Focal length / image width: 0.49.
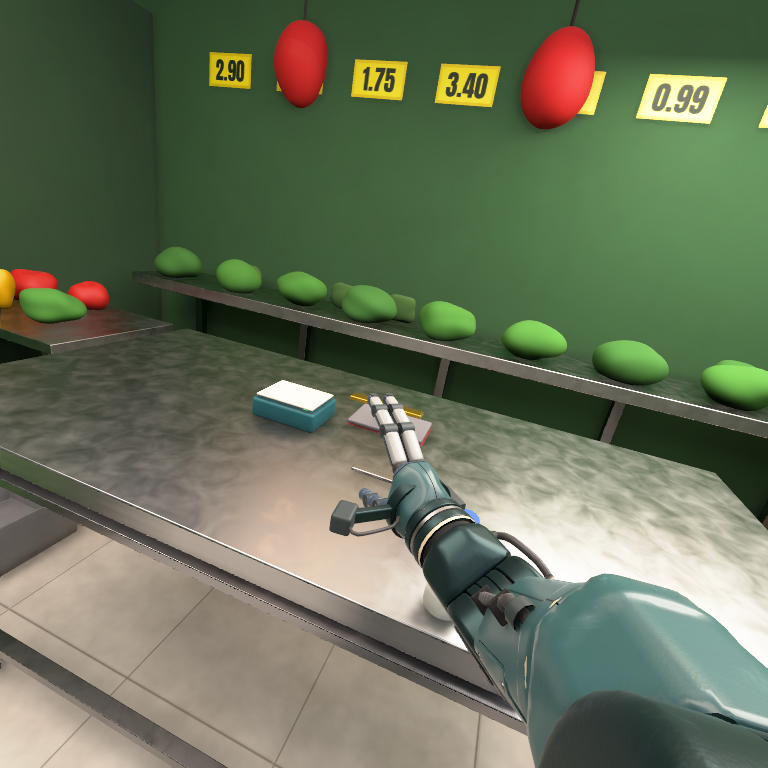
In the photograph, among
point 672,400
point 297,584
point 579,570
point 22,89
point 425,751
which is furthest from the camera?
point 22,89

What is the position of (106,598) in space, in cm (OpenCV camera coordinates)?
(-96.1, 74.3, 135.7)

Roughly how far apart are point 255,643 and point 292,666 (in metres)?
0.148

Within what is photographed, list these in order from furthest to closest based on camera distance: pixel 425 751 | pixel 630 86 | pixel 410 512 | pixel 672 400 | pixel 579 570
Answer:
pixel 630 86 → pixel 672 400 → pixel 425 751 → pixel 579 570 → pixel 410 512

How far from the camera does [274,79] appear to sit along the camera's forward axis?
214.3 centimetres

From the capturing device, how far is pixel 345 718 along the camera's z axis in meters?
1.138

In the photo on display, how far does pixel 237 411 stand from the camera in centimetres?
97.8

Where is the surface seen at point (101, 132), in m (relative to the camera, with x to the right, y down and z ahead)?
(-1.566, -1.395, 2.172)

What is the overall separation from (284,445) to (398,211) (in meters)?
1.680

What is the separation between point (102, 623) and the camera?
127.6 cm

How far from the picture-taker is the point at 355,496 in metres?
0.737

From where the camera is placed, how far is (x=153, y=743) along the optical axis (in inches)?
33.54

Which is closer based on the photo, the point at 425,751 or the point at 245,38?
the point at 425,751

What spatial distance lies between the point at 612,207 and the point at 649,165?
20.4cm

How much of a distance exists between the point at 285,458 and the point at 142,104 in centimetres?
268.2

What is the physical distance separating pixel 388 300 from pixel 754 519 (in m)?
1.499

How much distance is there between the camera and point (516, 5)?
1722 mm

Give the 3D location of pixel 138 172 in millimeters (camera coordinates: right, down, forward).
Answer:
(-1520, -1310, 2426)

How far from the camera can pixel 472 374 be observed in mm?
2240

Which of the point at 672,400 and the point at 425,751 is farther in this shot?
the point at 672,400

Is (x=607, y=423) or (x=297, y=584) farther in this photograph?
(x=607, y=423)

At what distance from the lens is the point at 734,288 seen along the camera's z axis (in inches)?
68.83

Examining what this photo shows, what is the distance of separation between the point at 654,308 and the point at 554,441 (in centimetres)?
121.3
